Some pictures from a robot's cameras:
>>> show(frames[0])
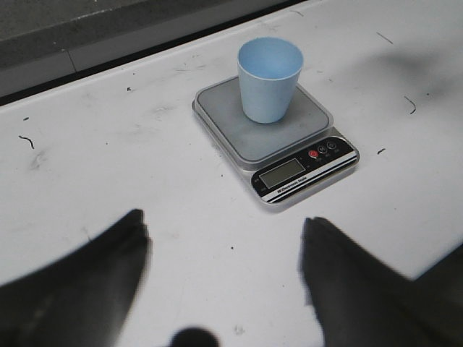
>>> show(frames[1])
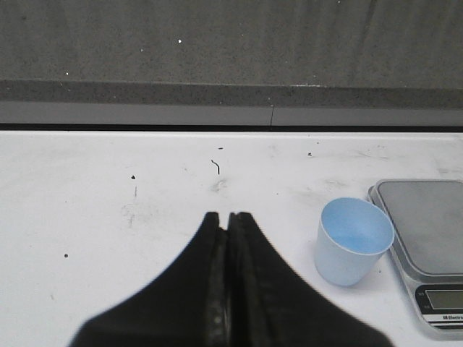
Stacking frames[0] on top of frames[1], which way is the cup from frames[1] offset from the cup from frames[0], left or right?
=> right
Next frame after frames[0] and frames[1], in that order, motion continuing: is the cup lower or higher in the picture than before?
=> lower
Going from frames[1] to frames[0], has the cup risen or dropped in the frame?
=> risen
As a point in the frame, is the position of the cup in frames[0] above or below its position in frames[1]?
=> above
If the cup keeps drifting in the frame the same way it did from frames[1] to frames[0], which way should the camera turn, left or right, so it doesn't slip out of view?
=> left
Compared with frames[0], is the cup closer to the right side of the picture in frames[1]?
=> yes
